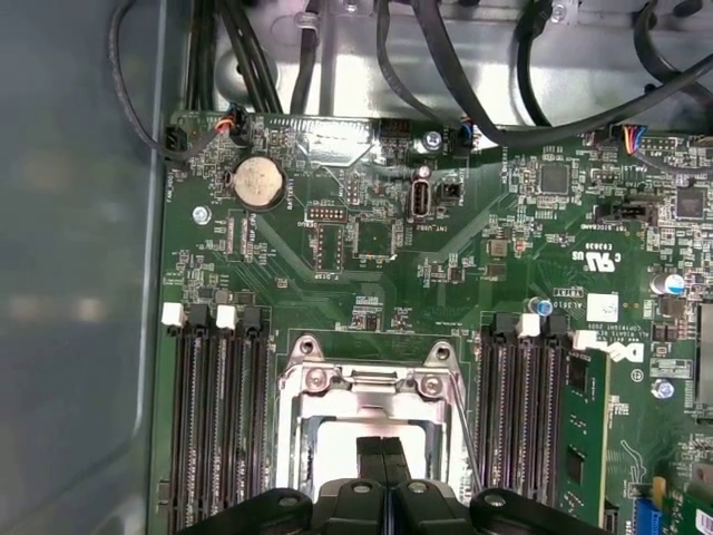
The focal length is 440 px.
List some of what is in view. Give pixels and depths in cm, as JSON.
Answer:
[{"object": "round silver coin battery", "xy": [257, 181], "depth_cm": 17.8}, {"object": "pale cpu", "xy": [334, 446], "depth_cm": 17.3}]

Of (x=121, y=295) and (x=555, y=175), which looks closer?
(x=121, y=295)

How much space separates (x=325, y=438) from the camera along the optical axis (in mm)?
174

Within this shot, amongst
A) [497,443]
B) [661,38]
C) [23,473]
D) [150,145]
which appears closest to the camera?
[23,473]

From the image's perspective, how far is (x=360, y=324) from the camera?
0.183 metres

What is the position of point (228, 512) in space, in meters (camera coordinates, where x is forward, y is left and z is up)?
(0.094, 0.027, -0.051)

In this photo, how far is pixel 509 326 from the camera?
6.52 inches

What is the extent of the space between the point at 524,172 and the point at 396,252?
63mm

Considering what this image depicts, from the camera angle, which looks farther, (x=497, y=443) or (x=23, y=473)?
(x=497, y=443)

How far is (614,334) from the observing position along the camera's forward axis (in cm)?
18.3

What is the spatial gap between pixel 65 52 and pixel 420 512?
0.153 metres

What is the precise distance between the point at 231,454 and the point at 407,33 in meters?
0.197

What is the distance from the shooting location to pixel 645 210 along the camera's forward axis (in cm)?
17.3

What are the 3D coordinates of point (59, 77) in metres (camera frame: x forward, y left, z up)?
(0.122, 0.082, 0.054)

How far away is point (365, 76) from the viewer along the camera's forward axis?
19.9cm

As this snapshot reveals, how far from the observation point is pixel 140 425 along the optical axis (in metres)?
0.175

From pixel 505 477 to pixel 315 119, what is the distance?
16.7cm

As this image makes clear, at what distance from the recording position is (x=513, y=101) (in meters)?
0.196
